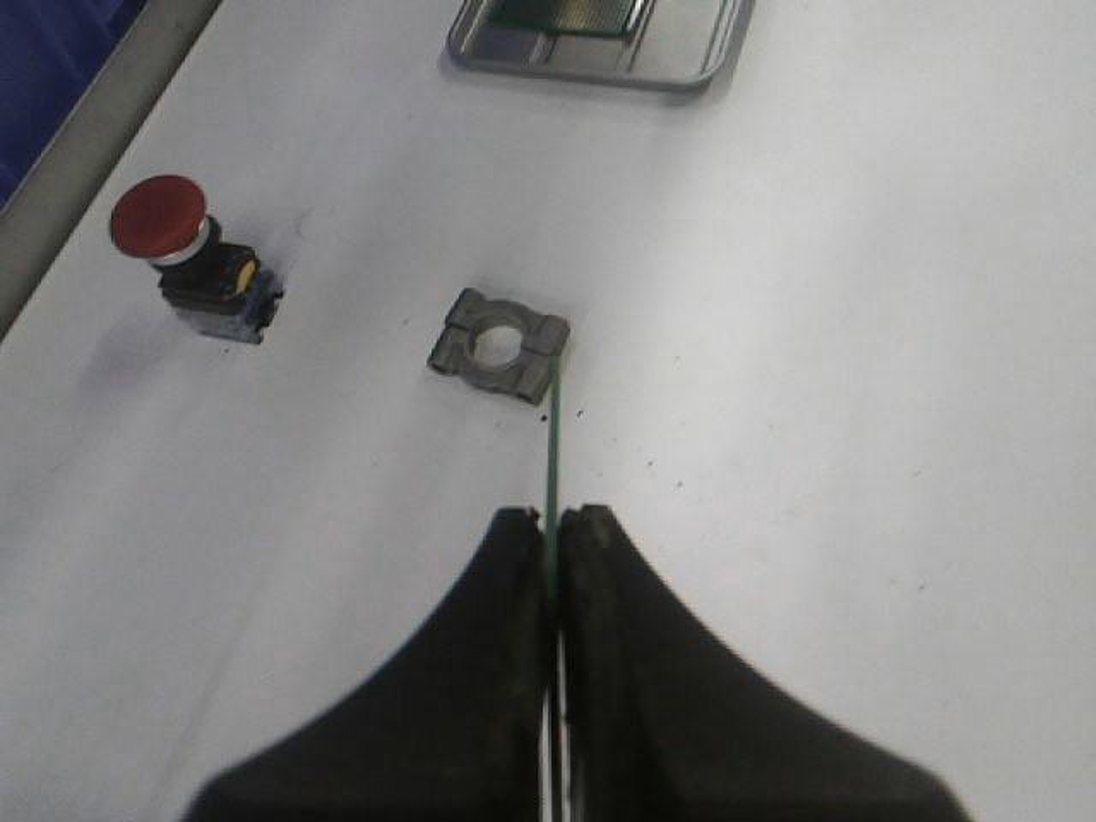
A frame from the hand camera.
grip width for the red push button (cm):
3.5
